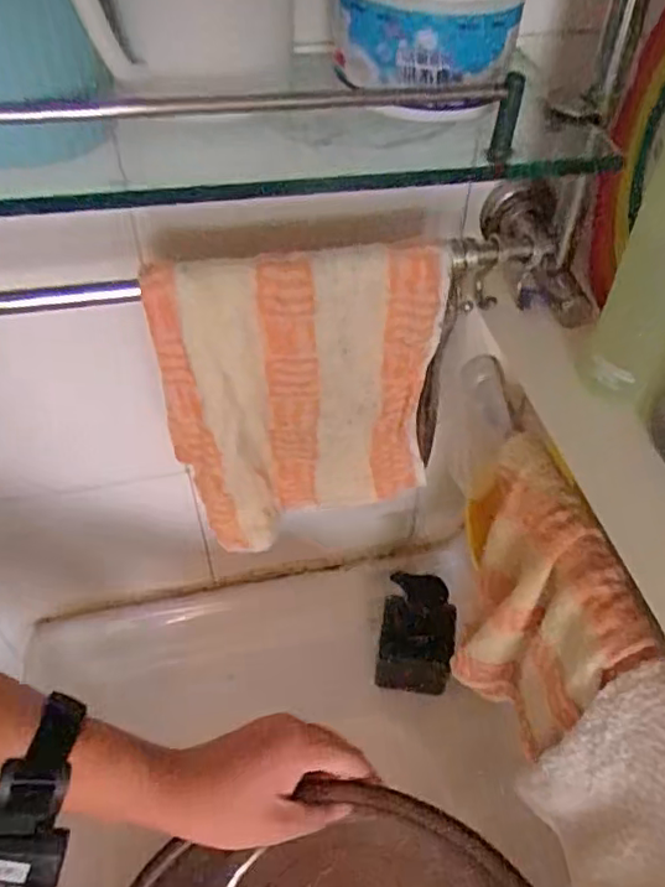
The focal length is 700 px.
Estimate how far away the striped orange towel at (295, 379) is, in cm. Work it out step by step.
Opposite edges: (139, 281), (451, 281)
Real span ≈ 18.9 cm
Span in pixels = 451 - 139 = 312 px
Depth = focal length × real span / span in pixels = 700 × 18.9 / 312 = 42.4 cm
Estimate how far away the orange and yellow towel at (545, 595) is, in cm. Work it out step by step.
Opposite edges: (504, 443), (658, 658)
Real span ≈ 16.9 cm
Span in pixels = √((658 - 504)² + (658 - 443)²) = 264 px
Depth = focal length × real span / span in pixels = 700 × 16.9 / 264 = 44.8 cm
